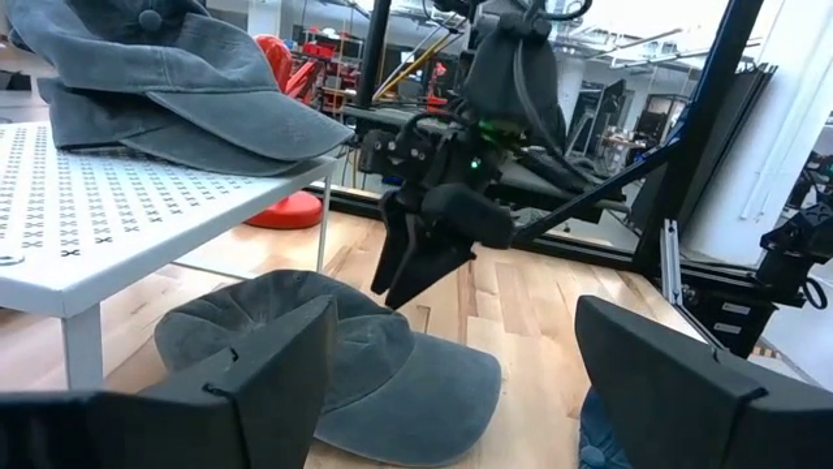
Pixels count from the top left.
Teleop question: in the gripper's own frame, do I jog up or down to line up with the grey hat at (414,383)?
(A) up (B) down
B
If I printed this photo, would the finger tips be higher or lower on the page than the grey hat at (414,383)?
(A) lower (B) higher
B
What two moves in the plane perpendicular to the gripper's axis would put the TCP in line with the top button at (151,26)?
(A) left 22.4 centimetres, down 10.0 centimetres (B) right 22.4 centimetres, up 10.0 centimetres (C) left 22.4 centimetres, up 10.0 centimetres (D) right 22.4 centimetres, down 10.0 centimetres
C
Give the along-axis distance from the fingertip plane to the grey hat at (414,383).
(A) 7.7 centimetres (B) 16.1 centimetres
B
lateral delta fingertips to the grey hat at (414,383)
Left 1.5 centimetres
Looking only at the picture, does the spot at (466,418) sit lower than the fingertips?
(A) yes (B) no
A
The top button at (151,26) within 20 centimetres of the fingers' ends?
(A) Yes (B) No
B
